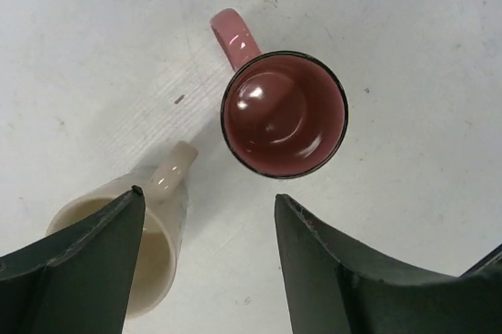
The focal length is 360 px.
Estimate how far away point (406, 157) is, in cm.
36.0
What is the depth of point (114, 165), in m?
0.37
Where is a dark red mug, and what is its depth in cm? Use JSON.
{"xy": [286, 114], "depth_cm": 34.5}
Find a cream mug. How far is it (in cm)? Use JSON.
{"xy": [155, 266], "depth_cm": 27.4}
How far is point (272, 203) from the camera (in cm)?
37.3
